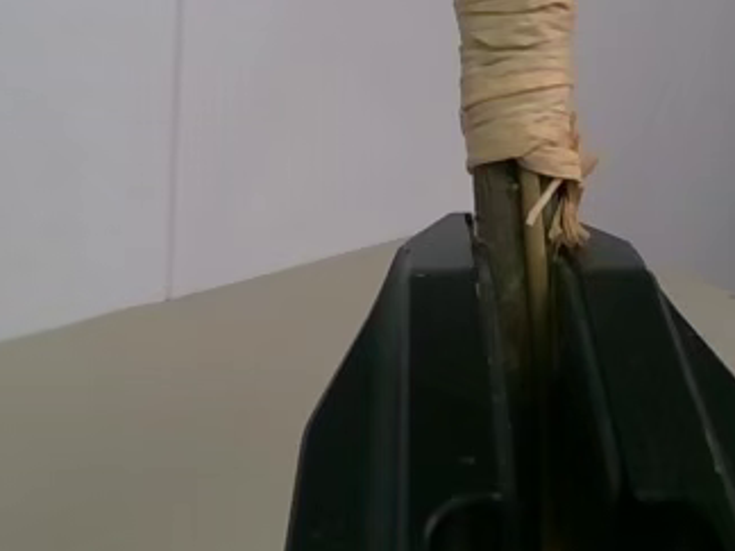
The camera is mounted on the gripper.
Q: Who's closer to the camera, the spot at (23,329) or the spot at (266,289)?
A: The spot at (23,329).
Q: What's the depth to the spot at (252,227)?
A: 67.4 cm.
Q: How far would I have to move to get from the spot at (78,282) to the spot at (266,289) in a straight line?
A: 14.5 cm.
Q: Camera distance of the spot at (525,307)?
A: 8.4 cm.
Q: Along the viewing direction, how far away is the spot at (87,116)?
A: 55.0 cm.
Q: I want to know how far the spot at (146,320) is from the camera.
A: 61.6 cm.
Q: Can you tell how far the spot at (78,282) is from the camera?
A: 58.6 cm.
